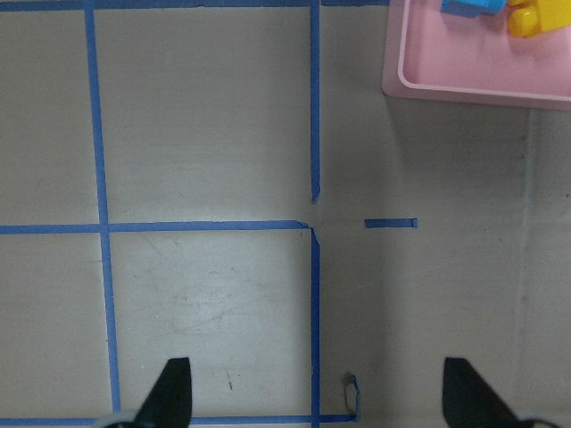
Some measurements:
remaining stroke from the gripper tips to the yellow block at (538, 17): 280 millimeters
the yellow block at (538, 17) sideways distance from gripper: Right 235 millimeters
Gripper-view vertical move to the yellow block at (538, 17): Up
